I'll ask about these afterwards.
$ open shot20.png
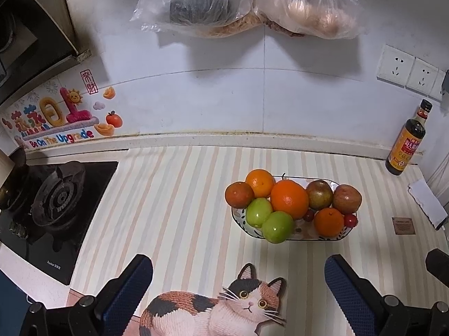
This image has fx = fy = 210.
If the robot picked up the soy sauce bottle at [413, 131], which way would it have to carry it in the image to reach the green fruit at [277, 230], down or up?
down
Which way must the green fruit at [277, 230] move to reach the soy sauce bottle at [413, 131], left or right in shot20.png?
right
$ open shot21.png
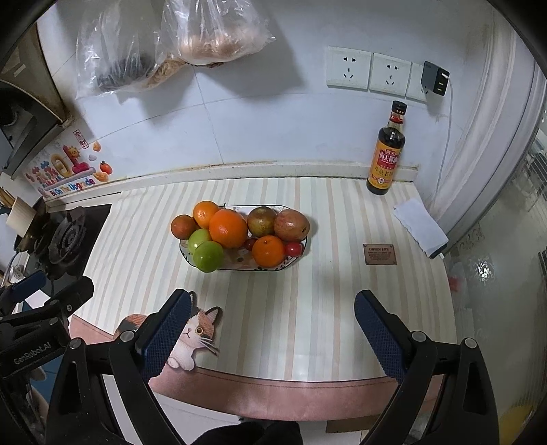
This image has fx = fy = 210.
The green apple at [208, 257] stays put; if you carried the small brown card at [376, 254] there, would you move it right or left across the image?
left
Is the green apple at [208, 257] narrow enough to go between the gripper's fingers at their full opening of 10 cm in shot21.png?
yes
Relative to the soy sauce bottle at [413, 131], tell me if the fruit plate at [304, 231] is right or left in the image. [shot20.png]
left
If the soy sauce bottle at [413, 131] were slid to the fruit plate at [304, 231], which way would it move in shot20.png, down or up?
down
